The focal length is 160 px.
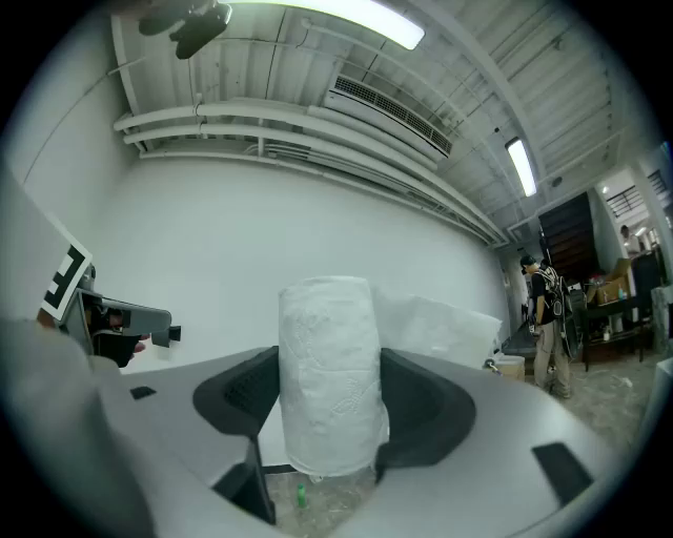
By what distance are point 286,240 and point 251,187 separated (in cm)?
56.9

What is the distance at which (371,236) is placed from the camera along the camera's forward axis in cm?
143.5

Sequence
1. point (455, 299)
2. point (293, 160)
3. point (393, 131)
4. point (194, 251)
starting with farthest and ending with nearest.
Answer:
point (455, 299) → point (293, 160) → point (393, 131) → point (194, 251)

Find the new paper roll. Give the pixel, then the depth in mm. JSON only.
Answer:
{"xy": [328, 368], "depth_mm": 94}

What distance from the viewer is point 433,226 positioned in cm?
193.6

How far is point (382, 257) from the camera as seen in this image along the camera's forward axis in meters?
1.410

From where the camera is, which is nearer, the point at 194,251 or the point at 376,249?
the point at 194,251

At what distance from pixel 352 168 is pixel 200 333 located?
6.016 ft

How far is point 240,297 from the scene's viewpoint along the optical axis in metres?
0.912

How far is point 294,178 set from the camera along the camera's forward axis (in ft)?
4.321

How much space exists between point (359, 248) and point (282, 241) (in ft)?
2.081

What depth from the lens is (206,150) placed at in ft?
3.436

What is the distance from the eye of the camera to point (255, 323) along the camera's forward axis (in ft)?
2.961

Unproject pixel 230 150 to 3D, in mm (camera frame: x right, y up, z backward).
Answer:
(-1005, 1148, -1141)

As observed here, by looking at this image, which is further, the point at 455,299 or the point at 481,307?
the point at 481,307

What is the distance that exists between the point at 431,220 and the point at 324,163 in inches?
62.99

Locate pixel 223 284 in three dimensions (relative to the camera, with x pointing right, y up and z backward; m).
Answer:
(-0.719, -0.090, -0.892)

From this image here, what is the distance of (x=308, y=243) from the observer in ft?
3.897
